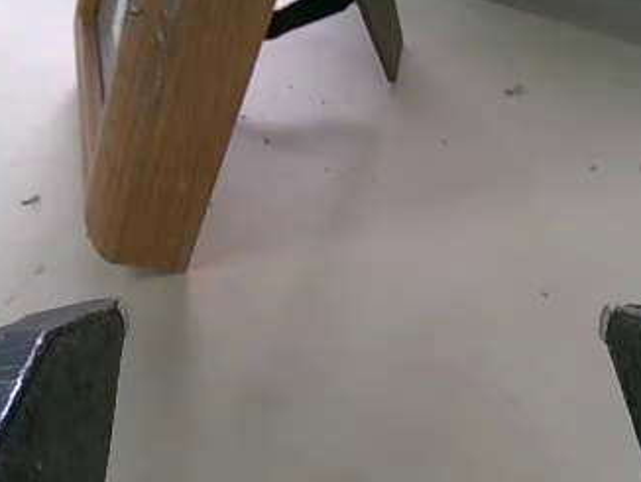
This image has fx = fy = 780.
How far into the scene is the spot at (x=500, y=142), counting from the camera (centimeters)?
21.3 centimeters.
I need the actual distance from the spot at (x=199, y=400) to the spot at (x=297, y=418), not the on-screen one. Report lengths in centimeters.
2.0 centimeters.
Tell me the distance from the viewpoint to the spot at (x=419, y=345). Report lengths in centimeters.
15.9 centimeters.
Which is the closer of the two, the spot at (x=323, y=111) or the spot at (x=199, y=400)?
The spot at (x=199, y=400).
